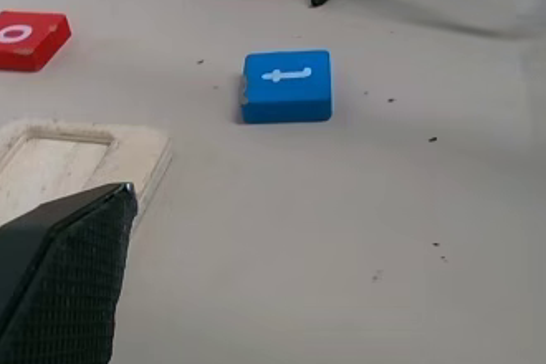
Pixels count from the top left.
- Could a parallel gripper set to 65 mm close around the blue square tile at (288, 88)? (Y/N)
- Y.
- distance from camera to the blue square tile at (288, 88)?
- Around 224 mm.
